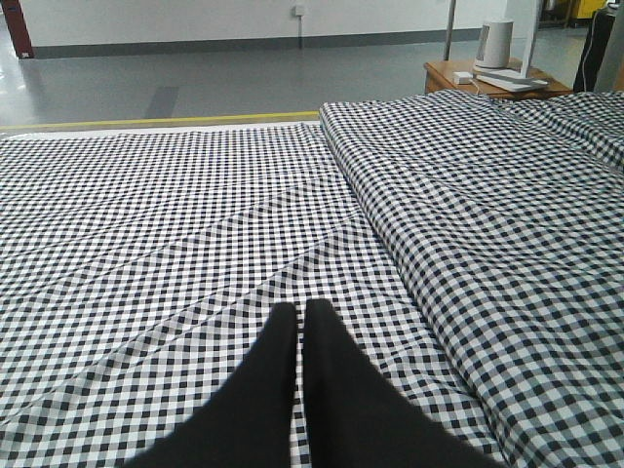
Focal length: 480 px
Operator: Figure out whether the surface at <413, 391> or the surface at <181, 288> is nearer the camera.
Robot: surface at <413, 391>
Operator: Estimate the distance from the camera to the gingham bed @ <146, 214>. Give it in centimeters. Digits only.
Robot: 102.3
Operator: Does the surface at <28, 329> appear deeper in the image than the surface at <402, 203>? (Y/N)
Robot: N
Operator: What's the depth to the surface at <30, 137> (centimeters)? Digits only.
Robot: 141.4
